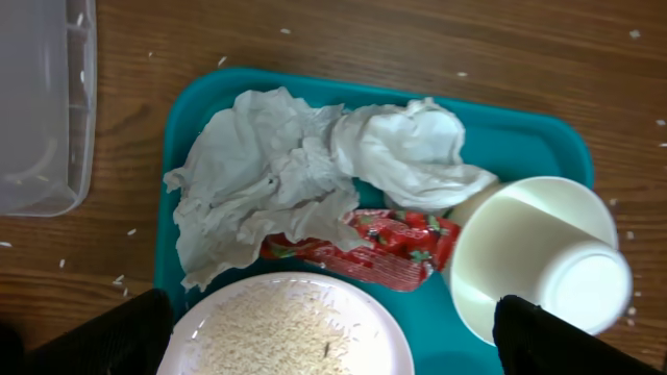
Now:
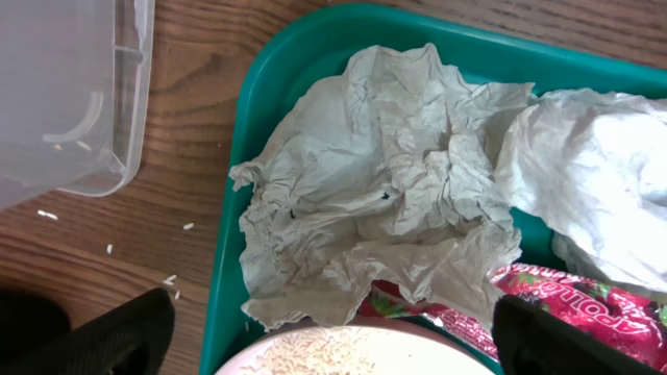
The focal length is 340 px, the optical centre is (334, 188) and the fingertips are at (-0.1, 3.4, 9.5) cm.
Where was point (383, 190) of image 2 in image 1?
[268, 177]
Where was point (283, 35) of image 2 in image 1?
[190, 89]
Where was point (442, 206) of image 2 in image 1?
[309, 184]
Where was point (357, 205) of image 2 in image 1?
[254, 190]
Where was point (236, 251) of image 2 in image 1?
[172, 241]
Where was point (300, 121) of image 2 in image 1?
[208, 139]
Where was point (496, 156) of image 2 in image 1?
[330, 146]
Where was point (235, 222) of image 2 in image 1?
[169, 219]
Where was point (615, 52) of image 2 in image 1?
[387, 84]
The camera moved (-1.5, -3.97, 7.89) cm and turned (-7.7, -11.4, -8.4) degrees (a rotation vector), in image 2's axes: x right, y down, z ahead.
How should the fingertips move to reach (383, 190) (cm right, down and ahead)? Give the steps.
In image 1: (268, 177)
Lens distortion: small
Corrected for the turn = (268, 177) rotated by (7.7, 11.4, 8.4) degrees = (342, 127)
Parallax in y = 127 - 190 = -63 px
Pixels from centre = 127 - 188 = -61 px
Depth = (focal length · move down - pixels from centre · move ahead) / parallax = (340 · (-3.97) - (-61) · 7.89) / (-63) = (-1349.8 - (-481.29)) / (-63) = -868.51 / (-63) = 13.8 cm
Right of the camera = (x - centre x) · depth / focal length = (383 - 334) · 13.8 / 340 = 2.0 cm
Down from the camera = (y - centre y) · depth / focal length = (190 - 188) · 13.8 / 340 = 0.1 cm
From the fingertips = (right, down, depth) - fingertips = (2.0, 0.1, 13.8) - (-0.1, 3.4, 9.5) = (2.1, -3.3, 4.3) cm
Would the fingertips close on that exact spot? no
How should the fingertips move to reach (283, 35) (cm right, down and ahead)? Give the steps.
In image 1: (190, 89)
Lens distortion: small
Corrected for the turn = (190, 89) rotated by (7.7, 11.4, 8.4) degrees = (278, 29)
Parallax in y = 29 - 35 = -6 px, too small to triangulate
Depth by eye ≈ 12.9 cm
Right of the camera = (x - centre x) · depth / focal length = (283 - 334) · 12.9 / 340 = -1.9 cm
Down from the camera = (y - centre y) · depth / focal length = (35 - 188) · 12.9 / 340 = -5.8 cm
From the fingertips = (right, down, depth) - fingertips = (-1.9, -5.8, 12.9) - (-0.1, 3.4, 9.5) = (-1.8, -9.2, 3.4) cm
Would the fingertips close on that exact spot? no
